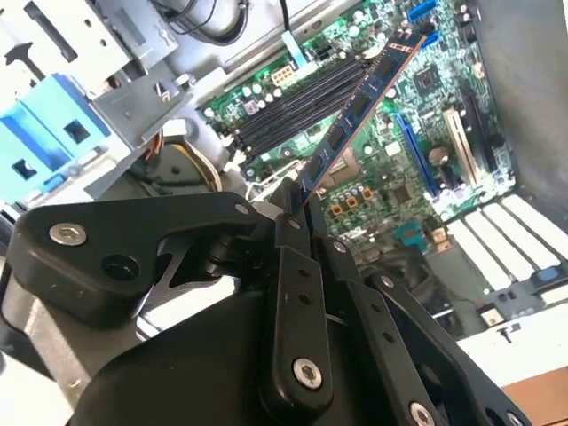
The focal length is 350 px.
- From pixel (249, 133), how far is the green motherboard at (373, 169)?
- 133 millimetres
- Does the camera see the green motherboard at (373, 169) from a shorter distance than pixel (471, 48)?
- no
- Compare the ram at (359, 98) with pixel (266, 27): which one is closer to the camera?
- the ram at (359, 98)
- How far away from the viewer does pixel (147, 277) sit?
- 70 millimetres
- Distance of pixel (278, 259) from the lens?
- 93 millimetres
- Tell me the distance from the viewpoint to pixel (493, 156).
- 352 millimetres
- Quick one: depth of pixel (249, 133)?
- 342 millimetres
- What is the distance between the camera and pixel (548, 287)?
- 274 millimetres
